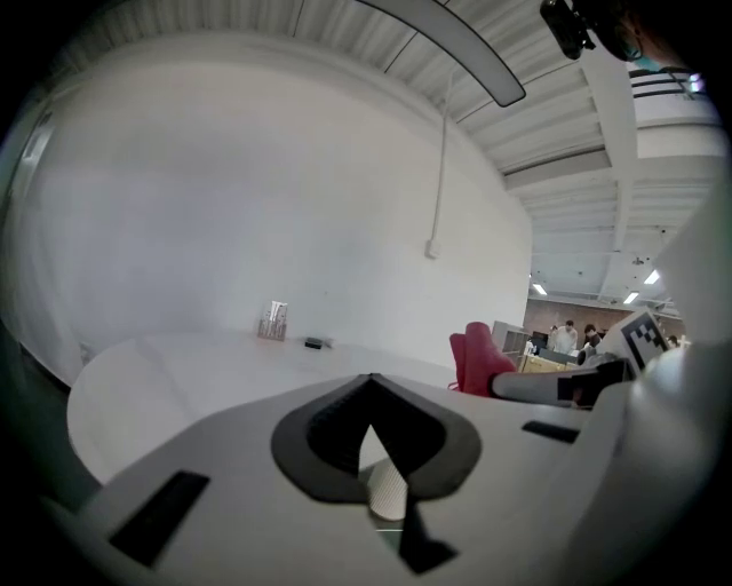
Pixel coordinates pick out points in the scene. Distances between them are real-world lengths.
Q: What is the direct line distance between the spot at pixel column 523, row 262 and the spot at pixel column 331, row 342?
A: 207.0 centimeters
Q: Need the closer of the spot at pixel column 264, row 309 and the spot at pixel column 313, row 326 to the camera.
A: the spot at pixel column 264, row 309
Q: Less than 100 centimeters from the camera: is that where the spot at pixel column 313, row 345 is? (yes/no)
A: yes
Q: depth from camera for the spot at pixel column 344, row 271
A: 71.3 centimeters
Q: What distance separates the spot at pixel column 523, row 262 from the camera?
A: 146.4 centimeters
Q: Please tell me the depth of the spot at pixel column 402, row 346 as seen from the camera.
A: 85.7 centimeters
Q: So is the spot at pixel column 331, row 342 further from the camera than 100 centimeters, would you say? (yes/no)
A: no
Q: Give an estimate of the distance between the spot at pixel column 402, row 346 and the spot at pixel column 313, row 326.
A: 45.6 centimeters
